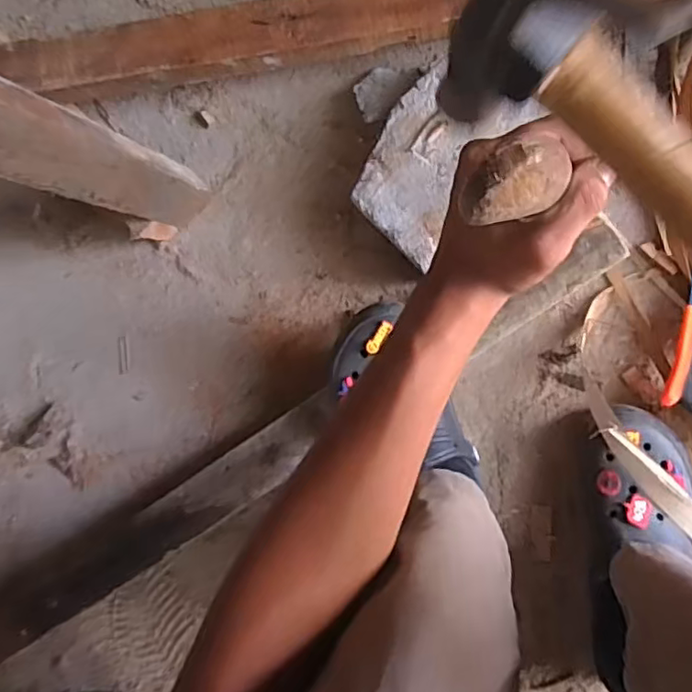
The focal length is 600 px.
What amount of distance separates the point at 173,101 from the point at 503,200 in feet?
1.846

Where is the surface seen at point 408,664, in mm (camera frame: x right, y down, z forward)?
(28, 127, 269)

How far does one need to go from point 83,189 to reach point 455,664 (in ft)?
1.473

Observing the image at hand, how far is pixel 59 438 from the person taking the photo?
724mm

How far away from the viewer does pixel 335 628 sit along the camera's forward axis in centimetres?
31.3

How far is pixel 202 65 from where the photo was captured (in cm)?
58.8

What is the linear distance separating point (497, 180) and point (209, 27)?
0.476m

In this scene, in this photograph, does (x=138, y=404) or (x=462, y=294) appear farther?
(x=138, y=404)

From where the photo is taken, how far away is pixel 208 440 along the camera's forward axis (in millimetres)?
692

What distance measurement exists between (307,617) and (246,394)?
1.270 feet

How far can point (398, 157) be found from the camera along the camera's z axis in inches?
22.47

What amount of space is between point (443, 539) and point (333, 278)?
1.149 feet

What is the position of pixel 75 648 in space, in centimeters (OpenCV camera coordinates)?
(-27.6, 30.5, 72.7)

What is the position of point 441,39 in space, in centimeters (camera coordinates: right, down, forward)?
(9.4, -30.3, 54.2)

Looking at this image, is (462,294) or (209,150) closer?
(462,294)

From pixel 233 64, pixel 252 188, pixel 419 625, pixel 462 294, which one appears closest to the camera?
pixel 419 625

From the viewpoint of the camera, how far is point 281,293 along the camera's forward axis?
26.25 inches

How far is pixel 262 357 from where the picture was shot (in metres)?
0.677

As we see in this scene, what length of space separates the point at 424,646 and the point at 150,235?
51.5cm

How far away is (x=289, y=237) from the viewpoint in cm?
66.1

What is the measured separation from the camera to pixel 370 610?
0.314 m

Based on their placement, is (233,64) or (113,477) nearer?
(233,64)

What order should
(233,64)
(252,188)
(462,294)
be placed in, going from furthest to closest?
(252,188) → (233,64) → (462,294)
